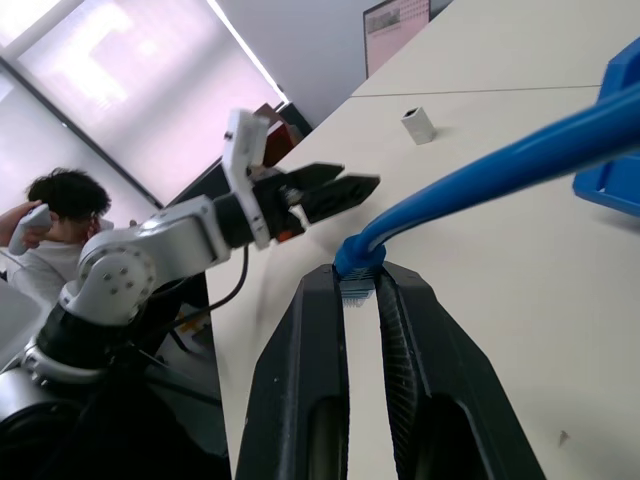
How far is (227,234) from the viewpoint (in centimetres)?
31.8

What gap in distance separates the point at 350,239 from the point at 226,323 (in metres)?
0.367

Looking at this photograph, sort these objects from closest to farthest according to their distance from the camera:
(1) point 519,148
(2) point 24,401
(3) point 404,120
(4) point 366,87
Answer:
(1) point 519,148
(2) point 24,401
(3) point 404,120
(4) point 366,87

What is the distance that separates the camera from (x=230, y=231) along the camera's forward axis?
31.7 centimetres

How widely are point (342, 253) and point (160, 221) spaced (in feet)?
0.833

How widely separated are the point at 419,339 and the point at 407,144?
1.307 ft

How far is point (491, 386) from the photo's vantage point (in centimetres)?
6.2

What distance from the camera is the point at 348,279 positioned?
0.094 metres

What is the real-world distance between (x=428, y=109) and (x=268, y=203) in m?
0.258

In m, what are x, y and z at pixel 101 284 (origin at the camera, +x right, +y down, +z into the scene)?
(-0.158, 0.030, 0.283)

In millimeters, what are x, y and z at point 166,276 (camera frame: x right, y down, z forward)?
(-121, 26, 311)

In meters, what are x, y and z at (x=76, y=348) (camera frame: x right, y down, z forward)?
(-0.188, 0.081, 0.301)

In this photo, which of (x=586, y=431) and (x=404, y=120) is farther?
(x=404, y=120)

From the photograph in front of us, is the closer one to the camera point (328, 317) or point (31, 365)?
point (328, 317)

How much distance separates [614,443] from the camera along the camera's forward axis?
146 mm

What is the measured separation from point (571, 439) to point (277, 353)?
150mm

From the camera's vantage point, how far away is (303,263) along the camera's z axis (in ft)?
1.330

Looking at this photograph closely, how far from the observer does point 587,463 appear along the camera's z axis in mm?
147

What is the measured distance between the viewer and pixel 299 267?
0.406m

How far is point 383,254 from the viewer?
87mm

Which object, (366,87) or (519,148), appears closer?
(519,148)

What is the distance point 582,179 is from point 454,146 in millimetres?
178

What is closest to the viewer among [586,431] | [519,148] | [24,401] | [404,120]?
[519,148]
